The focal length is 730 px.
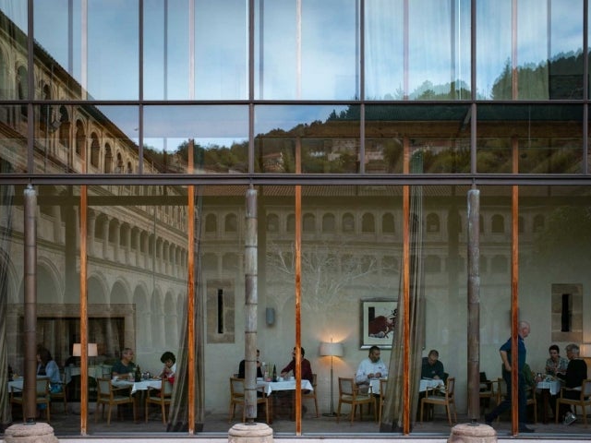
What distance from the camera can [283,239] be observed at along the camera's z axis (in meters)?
13.6

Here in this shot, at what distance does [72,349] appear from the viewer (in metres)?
13.2

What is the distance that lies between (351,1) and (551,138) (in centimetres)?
428

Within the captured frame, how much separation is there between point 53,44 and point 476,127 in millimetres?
7555

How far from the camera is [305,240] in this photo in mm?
13530

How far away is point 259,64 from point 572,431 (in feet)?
27.9

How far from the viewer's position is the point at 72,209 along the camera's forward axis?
13176mm

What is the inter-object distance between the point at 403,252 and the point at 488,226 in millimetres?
1602

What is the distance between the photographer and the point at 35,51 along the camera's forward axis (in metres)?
12.8

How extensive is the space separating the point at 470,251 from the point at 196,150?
16.4 feet

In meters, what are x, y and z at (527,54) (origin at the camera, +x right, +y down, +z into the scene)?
(4.11, -2.95, 12.96)

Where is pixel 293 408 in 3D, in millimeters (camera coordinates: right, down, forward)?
(-41, 3335, 13095)

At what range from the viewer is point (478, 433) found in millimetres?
11740

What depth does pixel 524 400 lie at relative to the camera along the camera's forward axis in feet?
42.2

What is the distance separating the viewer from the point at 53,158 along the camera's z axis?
12662mm

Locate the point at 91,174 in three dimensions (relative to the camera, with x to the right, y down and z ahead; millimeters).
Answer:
(-3491, -800, 12617)

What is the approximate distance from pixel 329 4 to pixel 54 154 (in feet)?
18.0

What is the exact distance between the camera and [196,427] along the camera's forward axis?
12836 mm
